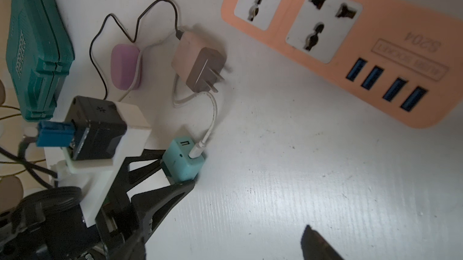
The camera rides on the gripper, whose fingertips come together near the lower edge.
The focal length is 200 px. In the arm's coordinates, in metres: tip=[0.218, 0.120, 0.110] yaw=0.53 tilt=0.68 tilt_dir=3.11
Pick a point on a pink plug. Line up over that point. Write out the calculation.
Pink plug: at (195, 59)
Where the gripper would land: (290, 177)
Gap right in the image: about -0.086 m
Gap up in the image: about 0.099 m
Image right, in the arm's axes = (cos(yaw), sin(yaw)) = (cos(0.53), sin(0.53)) = (0.863, 0.506)
Image up, in the arm's axes = (-sin(yaw), cos(yaw)) = (-0.506, 0.863)
Move = gap right * image right + gap up * image up = -0.086 * (0.863, 0.506) + 0.099 * (-0.506, 0.863) = (-0.124, 0.042) m
Goal = tip + move = (0.218, 0.120) + (-0.124, 0.042) = (0.094, 0.162) m
Distance to move = sqrt((-0.124)^2 + 0.042^2) = 0.131 m
Lined up to begin with (within 0.02 m)? 0.131 >= 0.02, so no
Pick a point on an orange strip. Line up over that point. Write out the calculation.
Orange strip: at (367, 38)
Where the gripper would land: (290, 177)
Gap right in the image: about 0.049 m
Gap up in the image: about 0.097 m
Image right, in the arm's axes = (cos(yaw), sin(yaw)) = (cos(0.53), sin(0.53)) = (0.863, 0.506)
Image up, in the arm's axes = (-sin(yaw), cos(yaw)) = (-0.506, 0.863)
Move = gap right * image right + gap up * image up = 0.049 * (0.863, 0.506) + 0.097 * (-0.506, 0.863) = (-0.007, 0.109) m
Goal = tip + move = (0.218, 0.120) + (-0.007, 0.109) = (0.211, 0.229) m
Distance to move = sqrt((-0.007)^2 + 0.109^2) = 0.109 m
Lined up to begin with (within 0.02 m)? 0.109 >= 0.02, so no
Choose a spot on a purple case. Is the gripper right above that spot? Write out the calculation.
Purple case: at (123, 65)
Where the gripper would land: (290, 177)
Gap right in the image: about -0.219 m
Gap up in the image: about 0.106 m
Image right, in the arm's axes = (cos(yaw), sin(yaw)) = (cos(0.53), sin(0.53)) = (0.863, 0.506)
Image up, in the arm's axes = (-sin(yaw), cos(yaw)) = (-0.506, 0.863)
Move = gap right * image right + gap up * image up = -0.219 * (0.863, 0.506) + 0.106 * (-0.506, 0.863) = (-0.243, -0.019) m
Goal = tip + move = (0.218, 0.120) + (-0.243, -0.019) = (-0.025, 0.101) m
Distance to move = sqrt((-0.243)^2 + (-0.019)^2) = 0.244 m
Lined up (within 0.02 m)? 0.244 >= 0.02, so no
